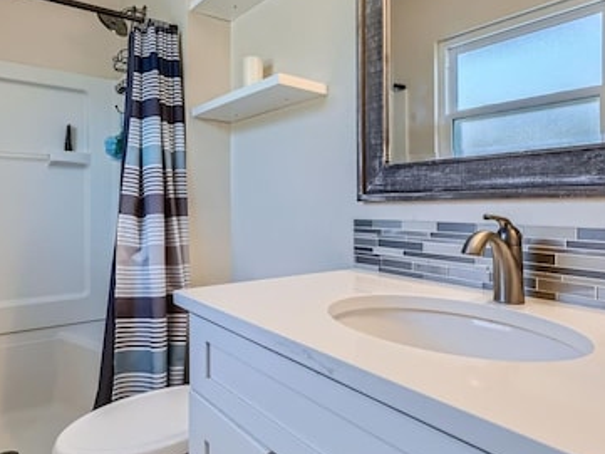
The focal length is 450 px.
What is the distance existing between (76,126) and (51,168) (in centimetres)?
25

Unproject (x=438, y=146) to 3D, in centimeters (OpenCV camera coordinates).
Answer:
(32, -20, 108)

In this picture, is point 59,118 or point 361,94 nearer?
point 361,94

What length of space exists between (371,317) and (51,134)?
1.96m

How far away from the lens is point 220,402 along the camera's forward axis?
834 millimetres

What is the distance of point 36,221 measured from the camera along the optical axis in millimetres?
2139

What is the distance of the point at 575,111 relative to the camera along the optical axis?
863 mm

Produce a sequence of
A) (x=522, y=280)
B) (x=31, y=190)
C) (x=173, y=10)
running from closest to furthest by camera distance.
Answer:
(x=522, y=280), (x=173, y=10), (x=31, y=190)

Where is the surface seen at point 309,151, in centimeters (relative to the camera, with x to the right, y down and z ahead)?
(2, -25, 142)

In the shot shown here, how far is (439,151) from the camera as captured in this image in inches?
42.5

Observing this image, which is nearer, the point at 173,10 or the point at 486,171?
the point at 486,171

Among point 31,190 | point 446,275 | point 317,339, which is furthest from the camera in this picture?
point 31,190

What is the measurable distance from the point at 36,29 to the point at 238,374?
2.21 m

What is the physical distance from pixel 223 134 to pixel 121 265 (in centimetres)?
65

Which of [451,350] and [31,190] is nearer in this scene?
[451,350]

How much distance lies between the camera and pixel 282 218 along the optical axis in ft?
5.05

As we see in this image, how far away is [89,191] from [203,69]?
3.31 ft

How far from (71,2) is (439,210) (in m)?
1.57

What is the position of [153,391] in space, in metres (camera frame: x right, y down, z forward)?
(-0.51, 0.55, 1.52)

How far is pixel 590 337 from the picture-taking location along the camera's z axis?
2.21 ft

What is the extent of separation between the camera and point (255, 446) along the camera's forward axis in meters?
0.74

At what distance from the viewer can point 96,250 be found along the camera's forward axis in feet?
7.56

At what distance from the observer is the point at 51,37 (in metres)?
2.16
